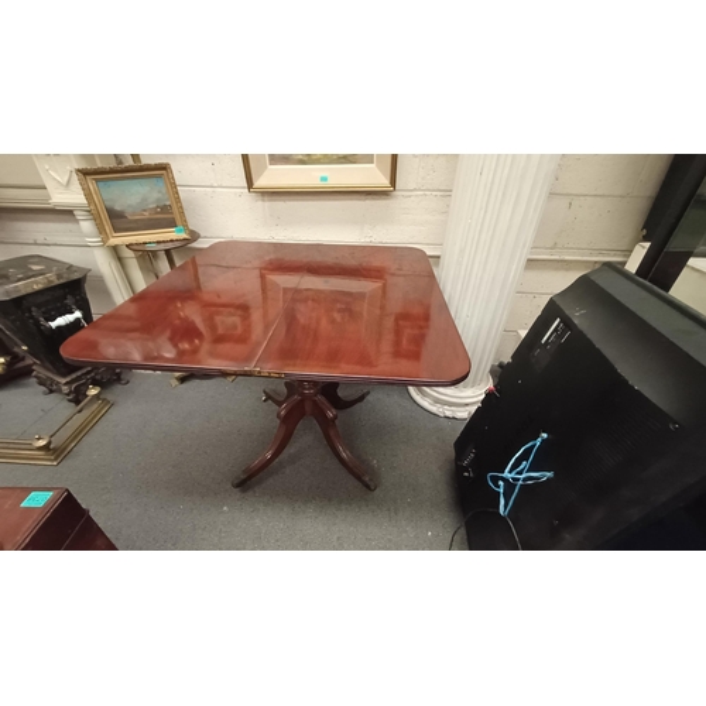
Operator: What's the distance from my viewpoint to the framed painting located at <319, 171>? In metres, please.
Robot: approx. 1.408 m
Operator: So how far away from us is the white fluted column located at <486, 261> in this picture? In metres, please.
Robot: approx. 1.250 m
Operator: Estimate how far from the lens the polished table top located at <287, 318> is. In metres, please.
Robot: approx. 0.990 m
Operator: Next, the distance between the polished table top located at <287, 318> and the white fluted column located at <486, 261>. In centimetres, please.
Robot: approx. 70.5 cm
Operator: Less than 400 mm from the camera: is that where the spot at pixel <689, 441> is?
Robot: no
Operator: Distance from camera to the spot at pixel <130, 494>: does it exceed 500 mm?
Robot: yes
